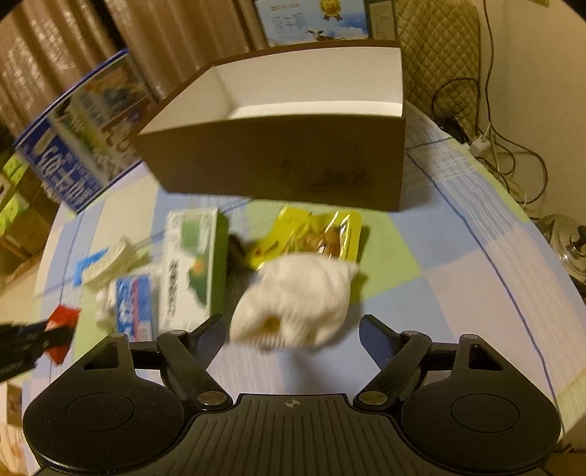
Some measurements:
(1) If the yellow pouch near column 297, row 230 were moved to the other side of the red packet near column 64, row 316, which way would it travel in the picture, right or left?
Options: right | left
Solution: left
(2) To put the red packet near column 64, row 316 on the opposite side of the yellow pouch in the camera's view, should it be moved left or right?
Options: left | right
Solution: right
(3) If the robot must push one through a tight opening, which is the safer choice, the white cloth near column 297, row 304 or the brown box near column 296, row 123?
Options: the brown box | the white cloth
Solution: the white cloth
